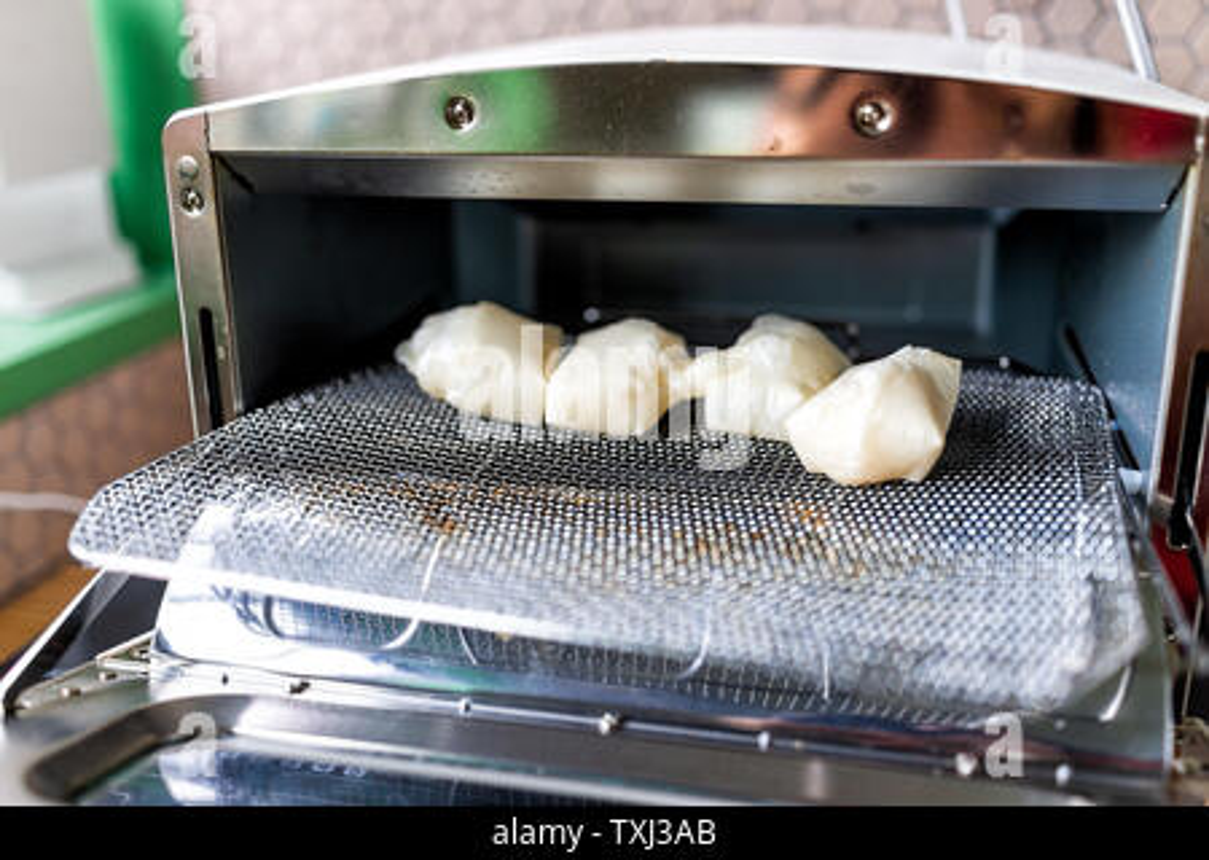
Can you estimate how long the wire mesh tray @ 667,538 is? Roughly is fine. Roughly 264 millimetres at its longest.
What is the depth value of the wire mesh tray @ 667,538? Roughly is fine. Estimated at 448 millimetres.
